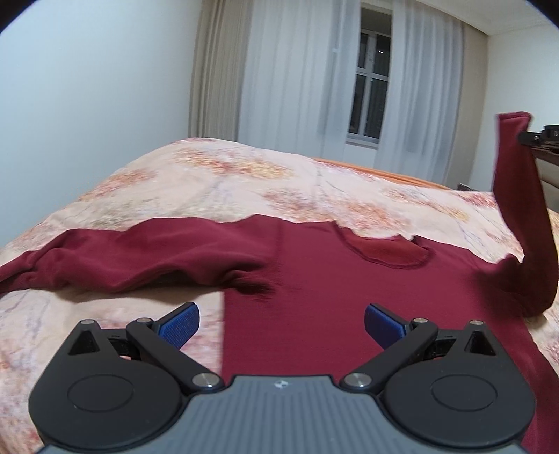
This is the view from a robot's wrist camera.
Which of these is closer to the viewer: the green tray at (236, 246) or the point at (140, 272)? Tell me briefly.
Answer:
There isn't a green tray in this view.
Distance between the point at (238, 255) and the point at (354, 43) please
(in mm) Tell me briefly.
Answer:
The point at (238, 255) and the point at (354, 43) are 2775 millimetres apart.
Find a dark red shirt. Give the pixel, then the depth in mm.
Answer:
(314, 279), 291 millimetres
